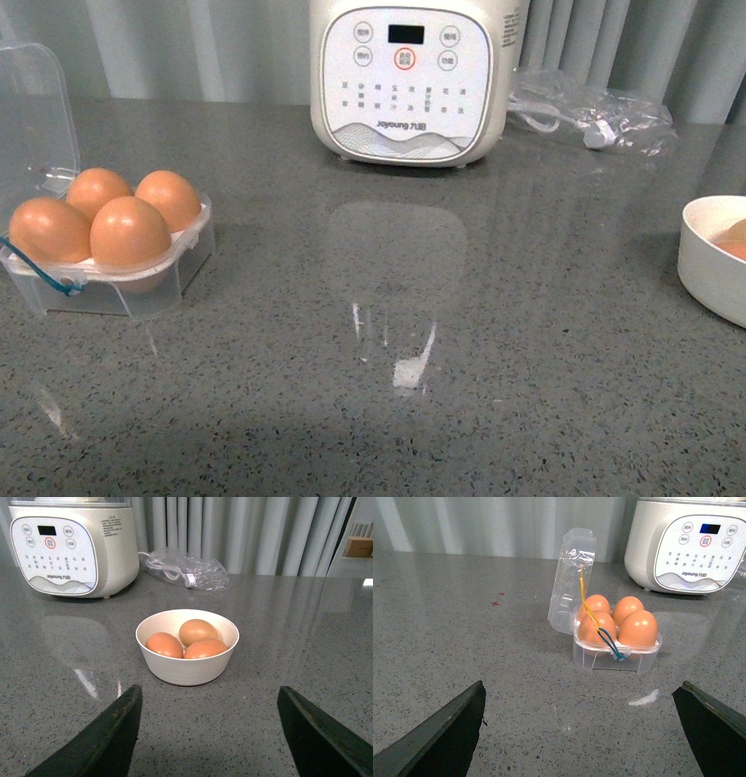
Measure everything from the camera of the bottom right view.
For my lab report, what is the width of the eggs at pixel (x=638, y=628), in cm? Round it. 4 cm
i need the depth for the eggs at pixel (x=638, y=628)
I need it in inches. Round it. 10 in
